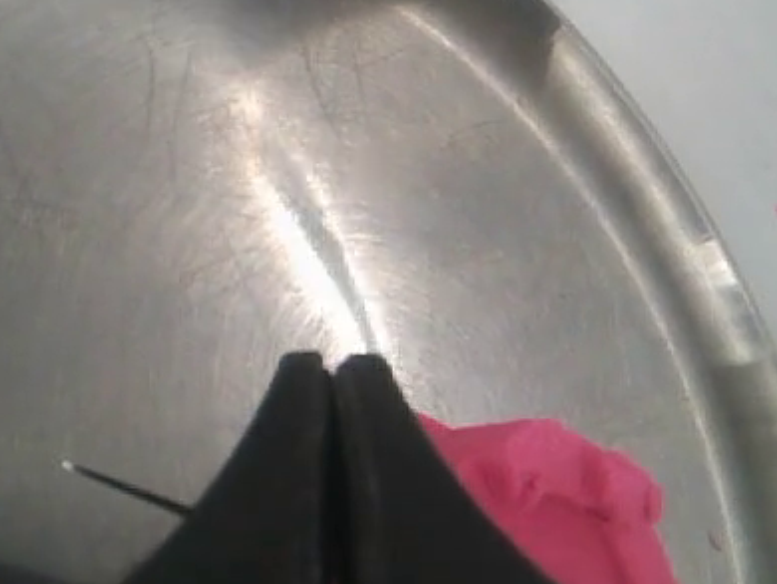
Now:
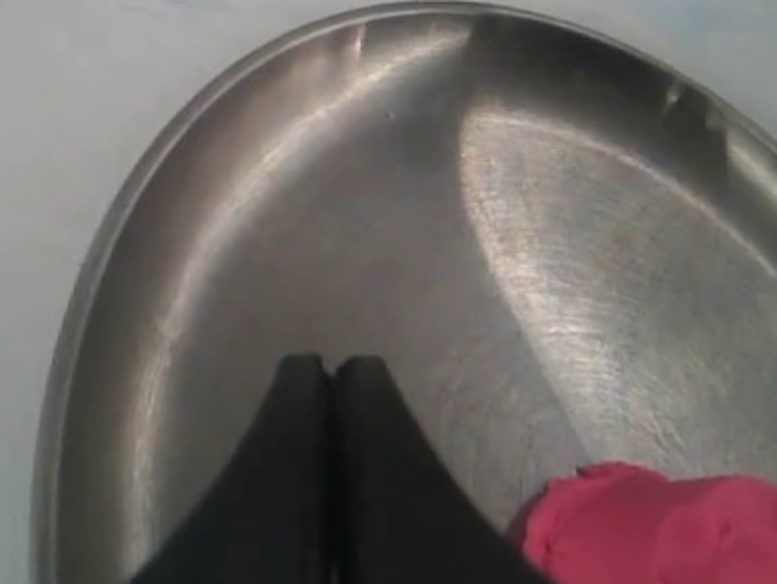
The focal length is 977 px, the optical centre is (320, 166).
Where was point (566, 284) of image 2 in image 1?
[389, 174]
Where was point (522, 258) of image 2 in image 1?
[345, 133]
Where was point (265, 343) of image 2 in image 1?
[1, 132]
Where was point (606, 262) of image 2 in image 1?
[435, 164]
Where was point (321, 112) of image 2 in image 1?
out of view
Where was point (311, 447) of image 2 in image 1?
on the gripper
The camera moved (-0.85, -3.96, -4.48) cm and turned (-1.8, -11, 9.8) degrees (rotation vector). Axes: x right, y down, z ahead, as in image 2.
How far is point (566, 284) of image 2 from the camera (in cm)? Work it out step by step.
In image 1: (389, 174)
Lens distortion: small
Corrected for the turn = (389, 174) rotated by (1.8, 11, -9.8) degrees = (579, 114)
Disparity in y = 114 - 284 = -170 px
Pixels from centre = 114 - 166 = -52 px
Depth = (focal length · move down - pixels from centre · move ahead) / disparity = (977 · (-3.96) - (-52) · (-4.48)) / (-170) = (-3868.92 - 232.96) / (-170) = -4101.88 / (-170) = 24.1 cm
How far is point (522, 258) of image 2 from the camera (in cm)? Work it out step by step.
In image 1: (345, 133)
Lens distortion: small
Corrected for the turn = (345, 133) rotated by (1.8, 11, -9.8) degrees = (526, 81)
Disparity in y = 81 - 258 = -177 px
Pixels from centre = 81 - 166 = -85 px
Depth = (focal length · move down - pixels from centre · move ahead) / disparity = (977 · (-3.96) - (-85) · (-4.48)) / (-177) = (-3868.92 - 380.8) / (-177) = -4249.72 / (-177) = 24.0 cm
